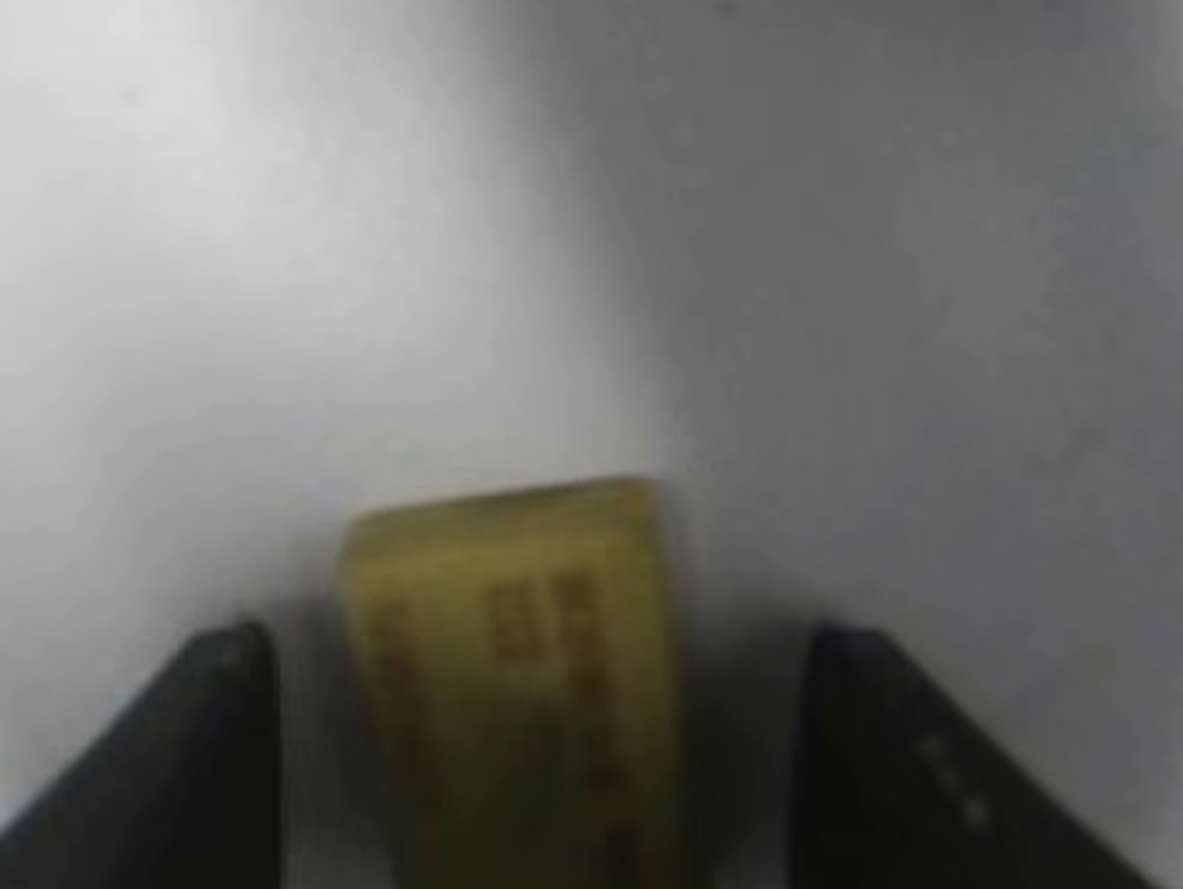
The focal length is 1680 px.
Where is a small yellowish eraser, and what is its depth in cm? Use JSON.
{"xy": [514, 654], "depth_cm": 11.1}
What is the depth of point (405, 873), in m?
0.115
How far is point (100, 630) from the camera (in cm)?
12.4
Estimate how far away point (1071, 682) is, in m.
0.121
